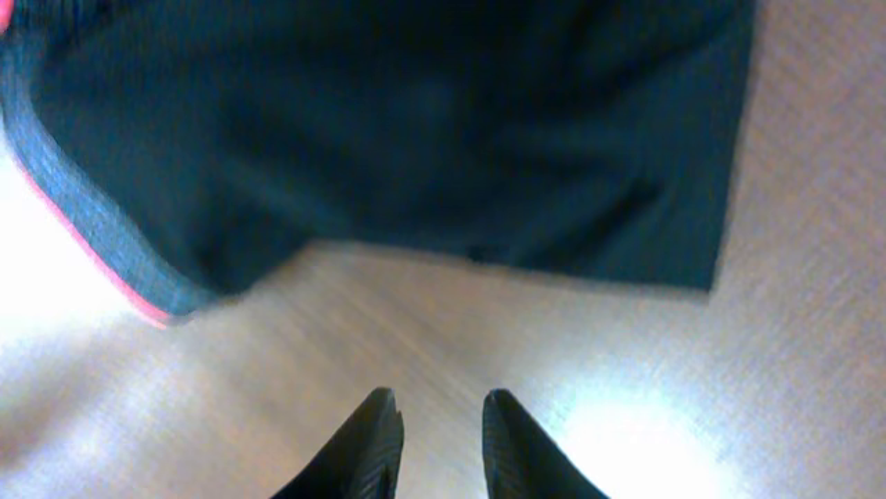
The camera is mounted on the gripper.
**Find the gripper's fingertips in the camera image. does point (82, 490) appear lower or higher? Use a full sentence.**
Point (82, 490) is lower in the camera image.

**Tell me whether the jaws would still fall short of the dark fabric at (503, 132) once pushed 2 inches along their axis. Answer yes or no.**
Yes

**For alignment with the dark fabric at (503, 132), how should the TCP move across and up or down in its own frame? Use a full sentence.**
Lining the jaws up with the dark fabric at (503, 132) requires a translation of 0.9 inches right and 1.6 inches up.

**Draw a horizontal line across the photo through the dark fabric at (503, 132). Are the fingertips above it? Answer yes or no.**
No.

